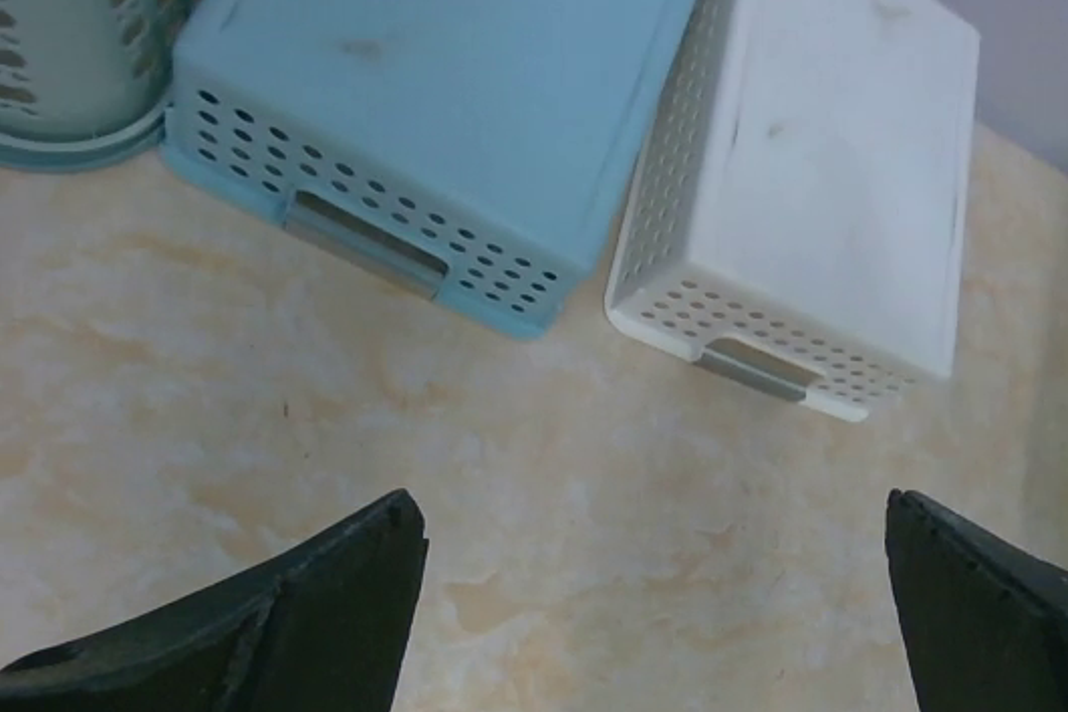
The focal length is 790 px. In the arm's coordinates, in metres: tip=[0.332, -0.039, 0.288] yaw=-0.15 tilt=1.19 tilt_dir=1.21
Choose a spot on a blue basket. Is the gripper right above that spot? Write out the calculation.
Blue basket: at (430, 87)
Spot straight below the gripper: (408, 580)
Offset right in the image ≈ -0.024 m (measured in the arm's xy plane; from this camera angle, the point appears right of the landing spot)
Offset up in the image ≈ 0.209 m
Image right, in the arm's axes = (cos(yaw), sin(yaw)) = (cos(-0.15), sin(-0.15)) = (0.989, -0.149)
Image up, in the arm's axes = (-sin(yaw), cos(yaw)) = (0.149, 0.989)
Move = offset right · image right + offset up · image up = -0.024 · (0.989, -0.149) + 0.209 · (0.149, 0.989) = (0.007, 0.210) m
New position = tip + move = (0.332, -0.039) + (0.007, 0.210) = (0.339, 0.171) m
Length of the move = √(0.007² + 0.210²) = 0.210 m
Lined up (within 0.02 m)? 0.210 ≥ 0.02, so no
